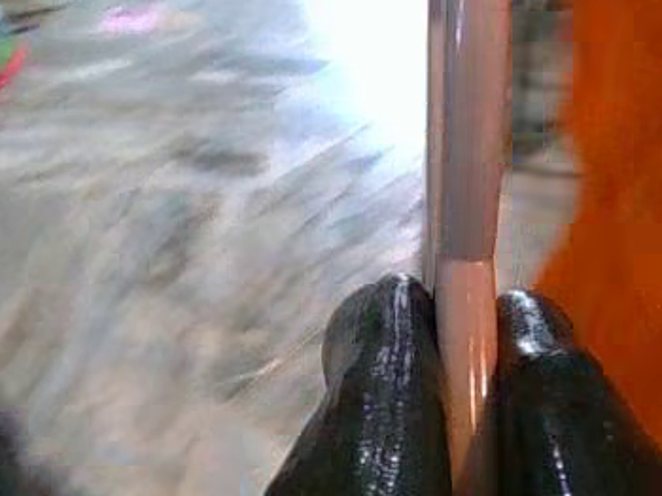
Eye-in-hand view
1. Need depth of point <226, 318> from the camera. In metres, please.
Approximately 1.114 m
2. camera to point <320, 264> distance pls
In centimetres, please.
Approximately 119.5 cm
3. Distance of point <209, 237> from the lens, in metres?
Approximately 1.248 m
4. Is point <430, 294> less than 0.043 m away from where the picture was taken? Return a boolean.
False
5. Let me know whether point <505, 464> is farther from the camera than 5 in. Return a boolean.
False
